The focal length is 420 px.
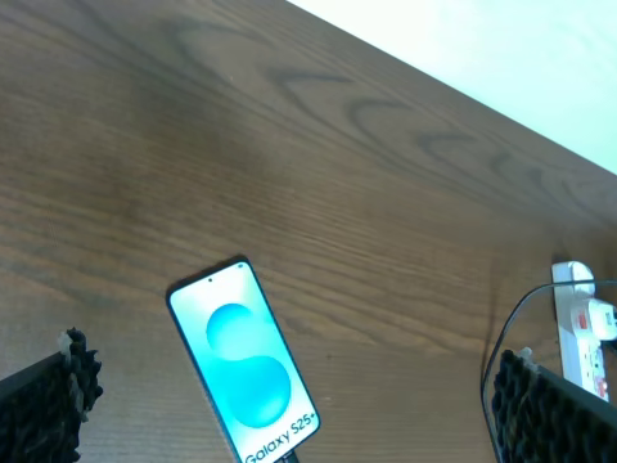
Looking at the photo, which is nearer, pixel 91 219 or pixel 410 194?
pixel 91 219

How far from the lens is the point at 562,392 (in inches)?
3.03

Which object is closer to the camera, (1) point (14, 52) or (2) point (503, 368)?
(2) point (503, 368)

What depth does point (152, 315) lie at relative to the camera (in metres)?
0.311

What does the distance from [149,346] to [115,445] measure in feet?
0.223

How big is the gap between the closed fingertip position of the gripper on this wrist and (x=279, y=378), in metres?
0.261

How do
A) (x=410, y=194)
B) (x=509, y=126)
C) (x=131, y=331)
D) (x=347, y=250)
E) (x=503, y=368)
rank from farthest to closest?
(x=509, y=126) → (x=410, y=194) → (x=347, y=250) → (x=131, y=331) → (x=503, y=368)

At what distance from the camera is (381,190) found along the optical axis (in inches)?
18.07

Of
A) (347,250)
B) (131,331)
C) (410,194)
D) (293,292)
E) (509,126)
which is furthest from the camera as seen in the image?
(509,126)

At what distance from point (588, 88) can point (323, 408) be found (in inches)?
20.91

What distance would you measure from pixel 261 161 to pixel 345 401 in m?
0.233

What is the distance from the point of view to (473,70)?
536mm

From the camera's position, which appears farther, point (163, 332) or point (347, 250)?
point (347, 250)

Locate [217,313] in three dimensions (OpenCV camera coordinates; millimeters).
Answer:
(-72, 64, 328)

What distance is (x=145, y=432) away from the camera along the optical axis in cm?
29.1

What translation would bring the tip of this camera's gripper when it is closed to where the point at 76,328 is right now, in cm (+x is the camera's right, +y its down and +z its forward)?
(-15.8, 3.4, 18.9)

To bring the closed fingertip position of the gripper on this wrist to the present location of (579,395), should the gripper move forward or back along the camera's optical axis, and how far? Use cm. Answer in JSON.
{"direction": "back", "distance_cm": 1.9}

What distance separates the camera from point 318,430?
35.7 cm

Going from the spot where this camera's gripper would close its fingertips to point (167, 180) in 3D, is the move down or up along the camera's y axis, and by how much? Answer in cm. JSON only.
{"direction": "up", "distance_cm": 7.5}

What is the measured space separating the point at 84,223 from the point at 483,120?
1.721 ft

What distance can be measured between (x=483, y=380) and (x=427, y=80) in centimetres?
37.4

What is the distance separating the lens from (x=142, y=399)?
0.295 metres

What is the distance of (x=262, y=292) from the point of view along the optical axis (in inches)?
13.93

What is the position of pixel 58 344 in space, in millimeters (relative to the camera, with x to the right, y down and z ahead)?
(-168, 75, 274)

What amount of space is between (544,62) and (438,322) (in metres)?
0.346

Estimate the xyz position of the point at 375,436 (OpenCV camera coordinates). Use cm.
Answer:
(6.2, 18.9, 38.5)

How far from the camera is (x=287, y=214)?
391 mm
